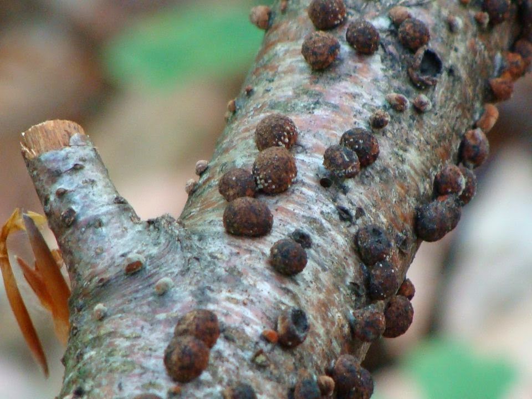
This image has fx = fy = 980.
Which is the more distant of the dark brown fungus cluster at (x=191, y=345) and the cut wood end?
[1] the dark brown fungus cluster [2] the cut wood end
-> 2
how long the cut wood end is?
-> 1 centimeter
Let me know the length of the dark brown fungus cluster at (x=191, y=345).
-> 1 centimeter
